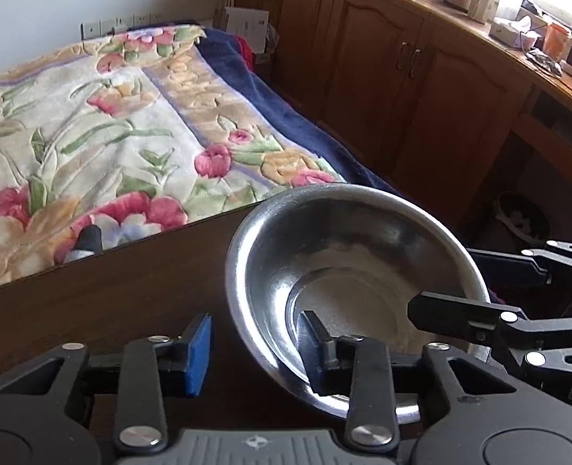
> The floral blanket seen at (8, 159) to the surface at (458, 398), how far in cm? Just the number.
80.3
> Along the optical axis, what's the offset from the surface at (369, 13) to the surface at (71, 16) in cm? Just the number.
21.5
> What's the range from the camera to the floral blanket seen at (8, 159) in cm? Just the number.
61.0
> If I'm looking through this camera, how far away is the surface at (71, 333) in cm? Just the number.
16.9
